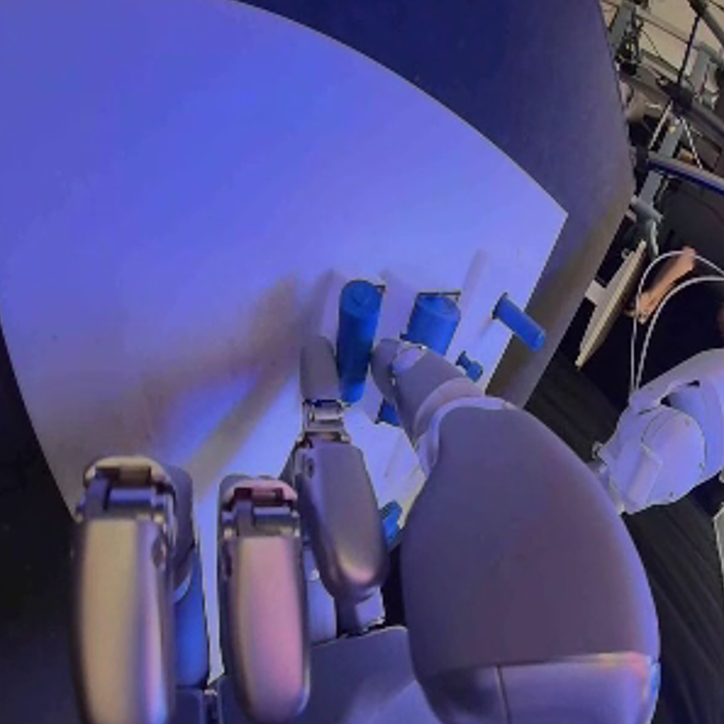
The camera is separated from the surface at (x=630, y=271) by 48.5in.
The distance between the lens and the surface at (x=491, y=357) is 12.8in.
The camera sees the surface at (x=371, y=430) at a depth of 9.0in.
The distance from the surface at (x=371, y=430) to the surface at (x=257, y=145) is 6.7in.
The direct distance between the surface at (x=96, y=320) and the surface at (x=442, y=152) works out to 5.6in.
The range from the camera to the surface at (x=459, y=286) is 8.1in.
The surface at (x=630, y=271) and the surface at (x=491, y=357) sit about 58.6in from each other.
